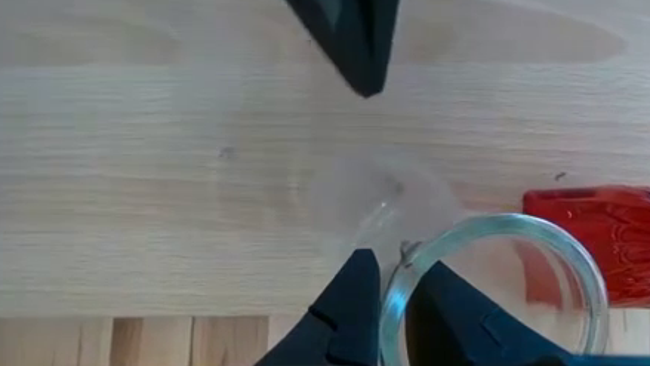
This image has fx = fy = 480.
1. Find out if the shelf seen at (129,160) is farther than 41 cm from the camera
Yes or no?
No.
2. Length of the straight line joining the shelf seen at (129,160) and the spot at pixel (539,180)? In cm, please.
20.6 cm.
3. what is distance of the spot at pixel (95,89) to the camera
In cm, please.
24.7 cm.
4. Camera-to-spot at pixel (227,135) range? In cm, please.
24.4 cm.
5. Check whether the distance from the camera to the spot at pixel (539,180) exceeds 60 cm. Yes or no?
No.
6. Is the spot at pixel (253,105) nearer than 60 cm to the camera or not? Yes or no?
Yes.
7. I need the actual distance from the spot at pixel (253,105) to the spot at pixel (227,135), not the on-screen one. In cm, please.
2.0 cm.
